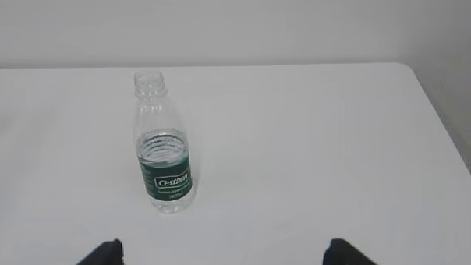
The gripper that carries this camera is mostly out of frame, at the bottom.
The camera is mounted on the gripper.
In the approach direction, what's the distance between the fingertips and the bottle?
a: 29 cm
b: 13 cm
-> a
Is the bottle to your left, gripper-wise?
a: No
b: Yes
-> b
